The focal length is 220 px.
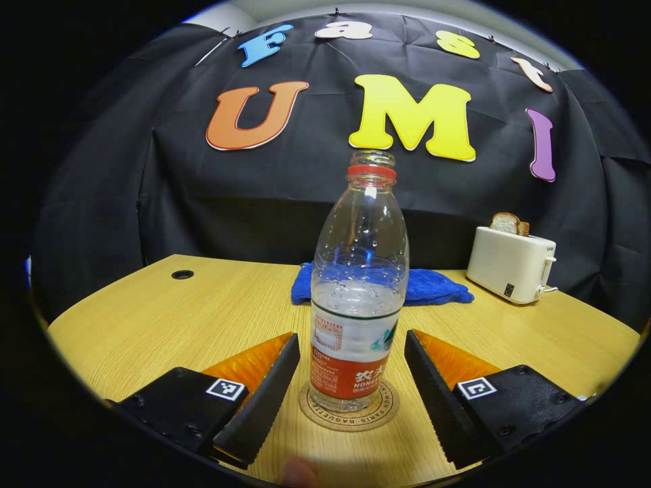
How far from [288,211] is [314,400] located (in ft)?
1.418

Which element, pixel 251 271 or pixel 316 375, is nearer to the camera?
pixel 316 375

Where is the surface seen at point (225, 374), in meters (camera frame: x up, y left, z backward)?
(-0.078, 0.057, -0.088)

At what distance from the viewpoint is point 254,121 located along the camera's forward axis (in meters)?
0.480

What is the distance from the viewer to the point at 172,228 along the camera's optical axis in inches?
21.86

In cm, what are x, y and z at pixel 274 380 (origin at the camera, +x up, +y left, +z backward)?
(-8.2, 3.0, -9.3)

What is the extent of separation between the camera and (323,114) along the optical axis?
45.6cm

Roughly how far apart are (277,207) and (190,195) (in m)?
0.280

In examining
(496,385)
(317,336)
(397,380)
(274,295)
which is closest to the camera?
(496,385)

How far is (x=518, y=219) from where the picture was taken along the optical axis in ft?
1.084

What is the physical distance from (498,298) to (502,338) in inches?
6.54

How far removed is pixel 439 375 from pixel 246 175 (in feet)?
1.816

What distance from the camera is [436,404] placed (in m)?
0.067

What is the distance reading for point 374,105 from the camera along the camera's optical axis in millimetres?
427

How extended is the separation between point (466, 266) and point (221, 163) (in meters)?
0.736

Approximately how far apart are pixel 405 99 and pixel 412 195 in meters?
0.302

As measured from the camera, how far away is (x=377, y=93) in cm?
41.9

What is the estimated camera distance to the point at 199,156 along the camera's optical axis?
49.8 cm

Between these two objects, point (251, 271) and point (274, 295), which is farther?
point (251, 271)

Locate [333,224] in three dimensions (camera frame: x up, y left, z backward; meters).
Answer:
(0.012, -0.004, -0.118)

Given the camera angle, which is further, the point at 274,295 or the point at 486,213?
the point at 486,213

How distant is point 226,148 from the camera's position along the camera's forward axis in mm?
488

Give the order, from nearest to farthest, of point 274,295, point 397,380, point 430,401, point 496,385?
point 496,385
point 430,401
point 397,380
point 274,295
